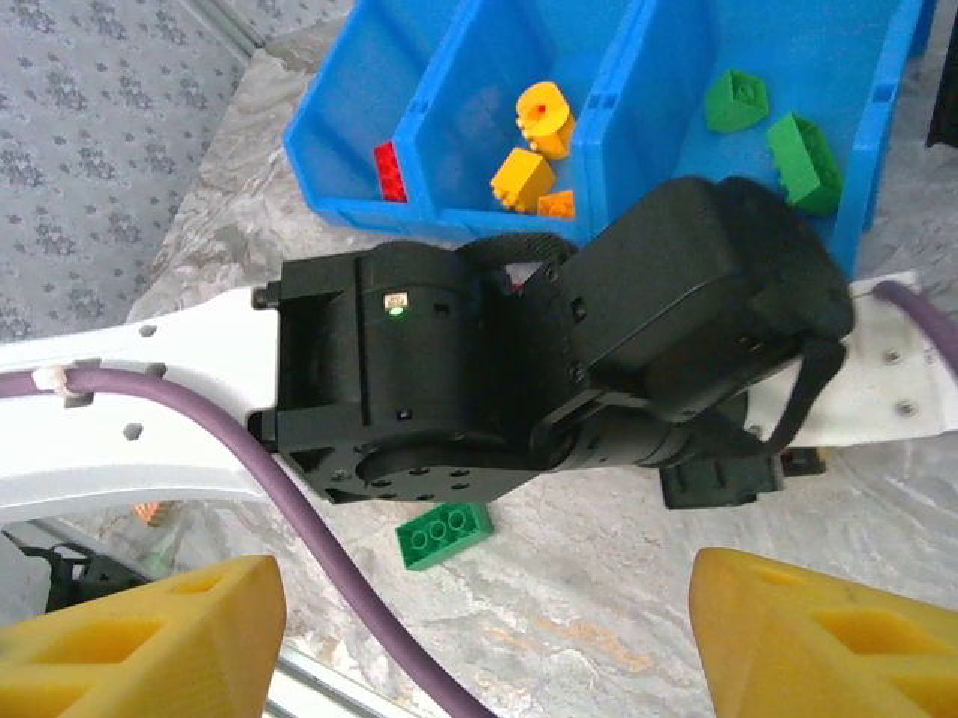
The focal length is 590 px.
Which direction, left or right, would the small green brick at pixel <446, 530> need to go to end up on the other side of the green lego at pixel <803, 157> as seen by the camera? Return JSON.

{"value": "right"}

Which of the two gets the smaller horizontal pixel coordinate, the small green brick at pixel <446, 530> or the green lego at pixel <803, 157>? Return JSON.

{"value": "the small green brick"}

